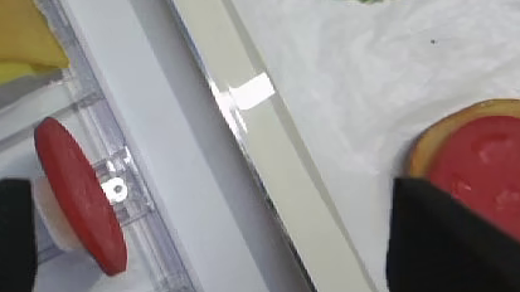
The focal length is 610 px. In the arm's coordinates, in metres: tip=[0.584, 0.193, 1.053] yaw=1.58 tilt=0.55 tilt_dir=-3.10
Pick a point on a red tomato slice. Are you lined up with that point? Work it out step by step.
Red tomato slice: at (509, 168)
Where the gripper would land: (217, 198)
Error right in the image ≈ 0.154 m
Error up in the image ≈ 0.016 m
Image right, in the arm's axes = (cos(yaw), sin(yaw)) = (cos(1.58), sin(1.58)) = (-0.009, 1.000)
Image up, in the arm's axes = (-sin(yaw), cos(yaw)) = (-1.000, -0.009)
Move = error right * image right + error up * image up = 0.154 * (-0.009, 1.000) + 0.016 * (-1.000, -0.009) = (-0.017, 0.154) m
Goal = tip + move = (0.584, 0.193) + (-0.017, 0.154) = (0.567, 0.347) m
Distance to move = sqrt((-0.017)^2 + 0.154^2) = 0.155 m
Lined up (within 0.02 m)? 0.155 >= 0.02, so no
